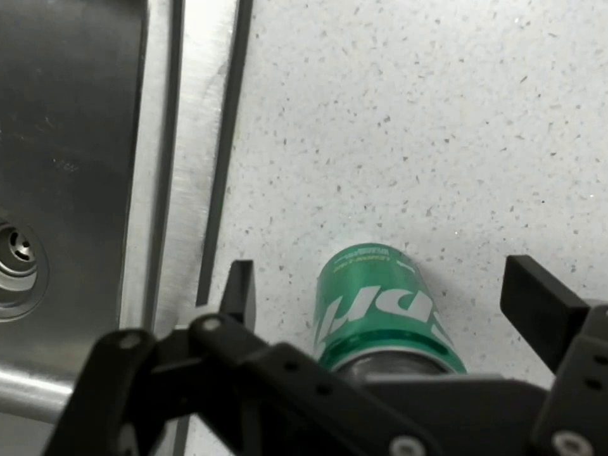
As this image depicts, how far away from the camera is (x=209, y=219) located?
0.250 m

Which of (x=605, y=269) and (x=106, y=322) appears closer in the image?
(x=605, y=269)

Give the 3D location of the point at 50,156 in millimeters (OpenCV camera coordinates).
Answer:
(-203, -58, 368)

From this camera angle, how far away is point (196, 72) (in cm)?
22.1

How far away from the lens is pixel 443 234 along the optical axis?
0.810 feet

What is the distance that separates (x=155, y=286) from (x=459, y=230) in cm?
16.8

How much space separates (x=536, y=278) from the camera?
142 mm

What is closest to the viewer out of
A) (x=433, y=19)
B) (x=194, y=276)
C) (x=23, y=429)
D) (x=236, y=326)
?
(x=236, y=326)

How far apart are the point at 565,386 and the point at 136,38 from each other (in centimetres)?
34.8

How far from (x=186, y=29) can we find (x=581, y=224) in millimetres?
217

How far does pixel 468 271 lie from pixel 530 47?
0.114 metres

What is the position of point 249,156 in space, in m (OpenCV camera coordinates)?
(-0.028, -0.037, 0.240)

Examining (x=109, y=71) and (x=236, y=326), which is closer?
(x=236, y=326)

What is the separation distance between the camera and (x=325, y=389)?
0.087 m

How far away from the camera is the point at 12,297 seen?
42.0 centimetres

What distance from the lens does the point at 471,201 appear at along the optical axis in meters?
0.242

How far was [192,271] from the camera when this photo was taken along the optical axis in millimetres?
255

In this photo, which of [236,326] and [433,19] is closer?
[236,326]

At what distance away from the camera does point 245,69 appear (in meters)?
0.227

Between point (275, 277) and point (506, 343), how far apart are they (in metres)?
0.134

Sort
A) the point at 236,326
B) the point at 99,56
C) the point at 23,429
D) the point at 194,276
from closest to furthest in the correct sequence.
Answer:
the point at 236,326
the point at 194,276
the point at 99,56
the point at 23,429

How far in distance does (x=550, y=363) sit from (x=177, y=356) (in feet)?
0.341

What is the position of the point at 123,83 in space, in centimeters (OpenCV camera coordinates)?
(-13.6, -10.9, 34.8)
